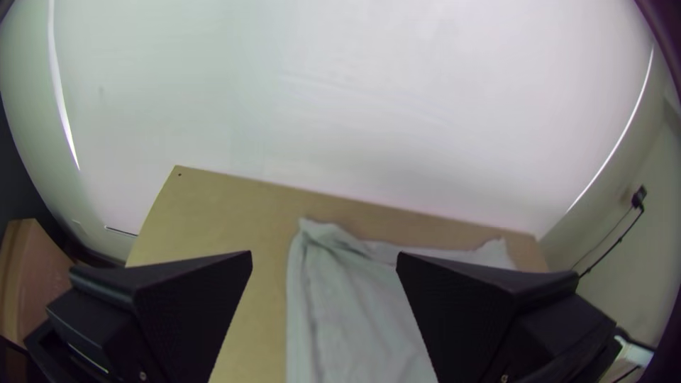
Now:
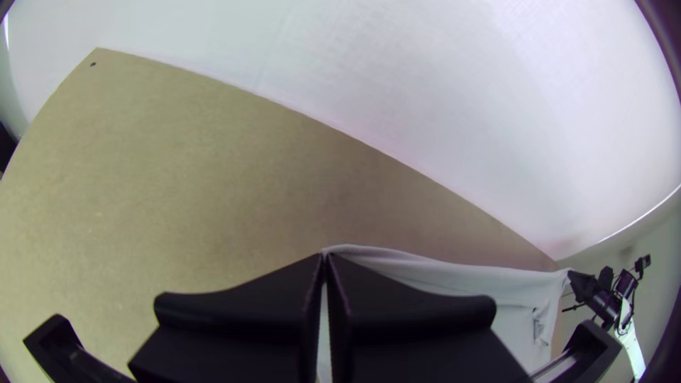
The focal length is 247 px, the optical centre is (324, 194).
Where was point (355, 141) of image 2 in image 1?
[311, 192]
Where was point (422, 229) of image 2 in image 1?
[353, 224]
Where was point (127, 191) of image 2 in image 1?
[221, 223]
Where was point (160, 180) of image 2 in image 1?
[234, 218]
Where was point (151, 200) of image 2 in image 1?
[232, 225]
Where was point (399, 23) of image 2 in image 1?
[309, 139]
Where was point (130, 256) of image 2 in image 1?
[227, 243]
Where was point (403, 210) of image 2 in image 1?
[340, 217]
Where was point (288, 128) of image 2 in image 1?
[280, 193]
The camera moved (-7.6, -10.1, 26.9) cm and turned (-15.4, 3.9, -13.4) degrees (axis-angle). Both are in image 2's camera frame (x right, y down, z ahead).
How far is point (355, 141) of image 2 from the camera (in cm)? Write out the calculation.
Same point in image 1: (311, 192)
Lens distortion: small
Corrected for the turn = (311, 192) rotated by (15.4, -3.9, 13.4) degrees = (302, 119)
Disparity in x = 302 - 355 = -53 px
Pixels from centre = 302 - 324 = -22 px
Depth = (focal length * move right - pixels from centre * move ahead) / disparity = (247 * (-7.6) - (-22) * 26.9) / (-53) = (-1877.2 - (-591.8)) / (-53) = -1285.4 / (-53) = 24.3 cm
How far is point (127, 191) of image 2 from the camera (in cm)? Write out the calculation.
Same point in image 1: (221, 223)
Lens distortion: too large to triangulate
Estimated depth: about 12.5 cm
